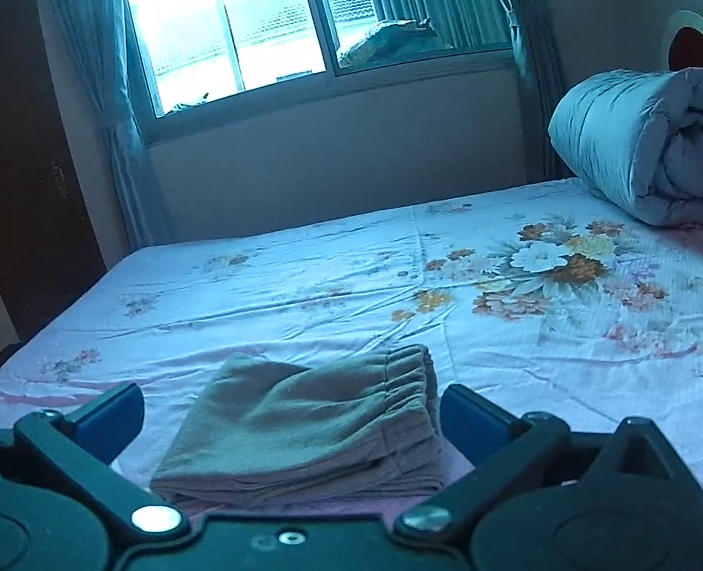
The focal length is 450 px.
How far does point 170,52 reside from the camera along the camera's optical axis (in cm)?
181.8

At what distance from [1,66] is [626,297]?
261.0cm

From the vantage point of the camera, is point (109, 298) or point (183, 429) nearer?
point (183, 429)

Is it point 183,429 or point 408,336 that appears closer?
point 183,429

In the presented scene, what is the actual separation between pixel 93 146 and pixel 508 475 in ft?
7.137

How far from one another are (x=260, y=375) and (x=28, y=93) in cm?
207.1

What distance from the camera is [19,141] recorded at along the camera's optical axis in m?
1.752

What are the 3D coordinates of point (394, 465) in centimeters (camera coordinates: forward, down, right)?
(39.4, 16.3, 4.2)

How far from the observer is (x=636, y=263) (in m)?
0.715

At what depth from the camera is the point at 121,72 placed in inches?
61.40

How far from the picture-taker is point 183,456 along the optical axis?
0.437 meters

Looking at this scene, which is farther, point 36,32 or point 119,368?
point 36,32

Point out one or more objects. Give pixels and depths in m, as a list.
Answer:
- dark door [10,144]: 1.755 m

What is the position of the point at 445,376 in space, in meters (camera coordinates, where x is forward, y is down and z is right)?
(0.568, 0.114, 0.121)

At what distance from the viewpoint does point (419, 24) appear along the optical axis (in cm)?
186.1

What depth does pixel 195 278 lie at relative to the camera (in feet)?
3.779

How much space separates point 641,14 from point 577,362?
5.172 ft

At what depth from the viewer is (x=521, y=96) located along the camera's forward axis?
1.628m
